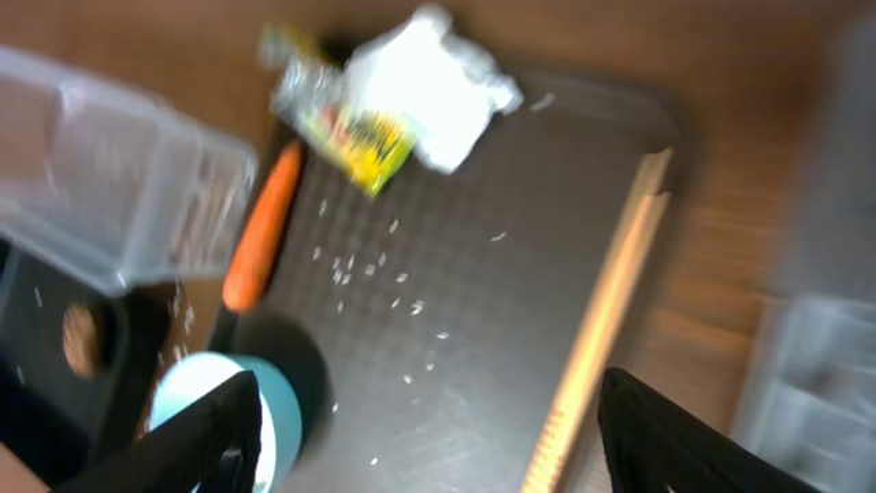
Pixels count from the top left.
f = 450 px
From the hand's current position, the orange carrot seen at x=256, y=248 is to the left.
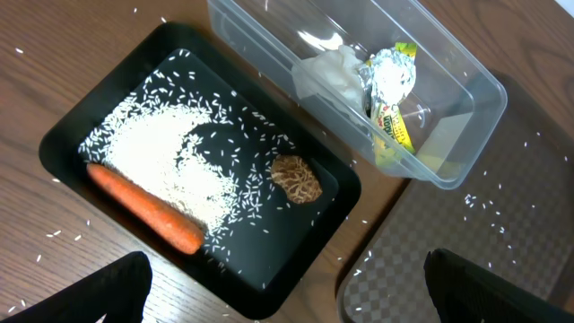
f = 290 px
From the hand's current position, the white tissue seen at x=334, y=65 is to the right.
